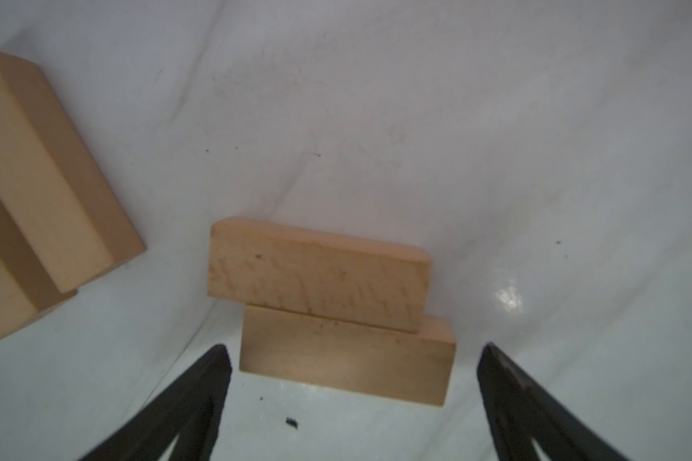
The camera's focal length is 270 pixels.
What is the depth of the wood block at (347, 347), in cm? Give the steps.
True size ≈ 7.5 cm
Edge pixels: (242, 331), (452, 363)
Size in the image = √((452 - 242)² + (363 - 331)²) = 212 px
Distance = focal length × true size / size in the image = 270 × 7.5 / 212 = 9.6 cm
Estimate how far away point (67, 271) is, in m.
0.09
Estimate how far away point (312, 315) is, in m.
0.10
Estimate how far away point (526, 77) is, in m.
0.09
